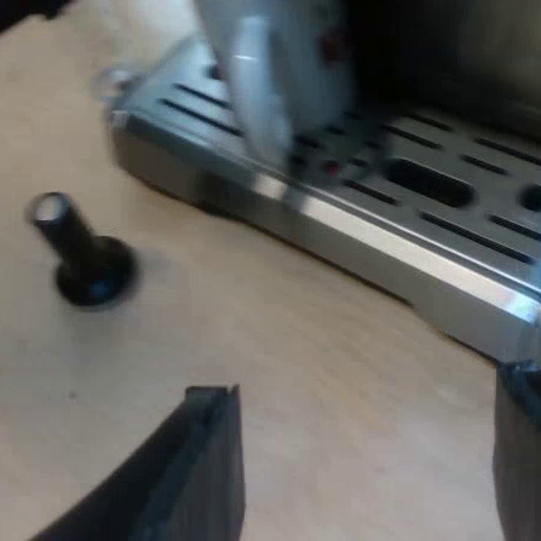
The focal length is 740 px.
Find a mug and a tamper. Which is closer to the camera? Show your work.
Mug: pixel (276, 57), depth ~ 39.7 cm
Tamper: pixel (80, 257), depth ~ 43.7 cm
Depths: 39.7 < 43.7
Closer: mug
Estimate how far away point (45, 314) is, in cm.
44.4
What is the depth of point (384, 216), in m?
0.395
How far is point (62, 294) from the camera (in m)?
0.449
